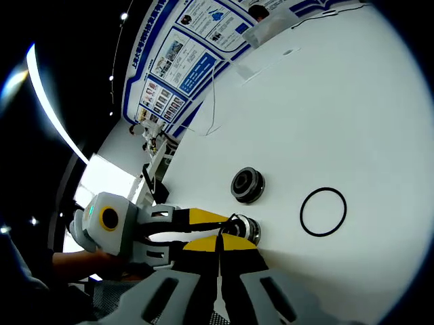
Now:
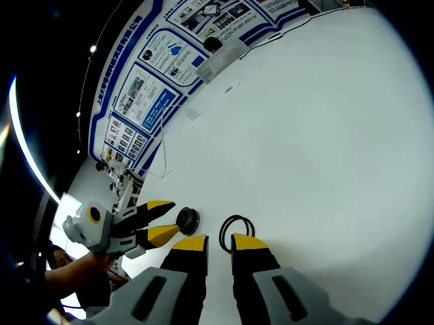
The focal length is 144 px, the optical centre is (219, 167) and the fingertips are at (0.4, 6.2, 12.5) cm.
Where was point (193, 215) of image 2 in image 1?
[259, 179]
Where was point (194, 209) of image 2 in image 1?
[259, 172]
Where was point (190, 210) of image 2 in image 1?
[256, 172]
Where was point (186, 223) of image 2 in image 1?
[249, 188]
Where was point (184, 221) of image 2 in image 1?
[247, 185]
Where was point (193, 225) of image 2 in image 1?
[257, 191]
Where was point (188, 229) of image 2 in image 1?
[250, 196]
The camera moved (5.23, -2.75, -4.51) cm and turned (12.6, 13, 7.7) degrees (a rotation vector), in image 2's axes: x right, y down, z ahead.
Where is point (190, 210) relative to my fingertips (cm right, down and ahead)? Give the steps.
Same point in image 1: (256, 172)
Lens distortion: small
Without the rotation = (256, 172) rotated by (-12.6, -13, -7.7) degrees = (226, 201)
Shift in x = 226 - 190 = 36 px
Pixels from centre = 226 - 219 = 7 px
Depth = (focal length × move right - pixels from centre × move ahead) / shift = (144 × 5.23 - 7 × (-4.51)) / 36 = (753.12 - (-31.57)) / 36 = 784.69 / 36 = 21.8 cm
Right of the camera ≈ -4.6 cm
Down from the camera ≈ 6.9 cm
From the fingertips = (right, down, depth) - fingertips = (-4.6, 6.9, 21.8) - (0.4, 6.2, 12.5) = (-5.0, 0.7, 9.3) cm
Between the fingers? no
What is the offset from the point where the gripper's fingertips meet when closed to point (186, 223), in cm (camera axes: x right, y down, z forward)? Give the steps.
Same point in image 1: (249, 188)
Lens distortion: too large to triangulate
Depth by eye ≈ 19.8 cm
Right of the camera ≈ -5.0 cm
Down from the camera ≈ 8.4 cm
From the fingertips = (right, down, depth) - fingertips = (-5.0, 8.4, 19.8) - (0.4, 6.2, 12.5) = (-5.4, 2.2, 7.3) cm
Between the fingers? no
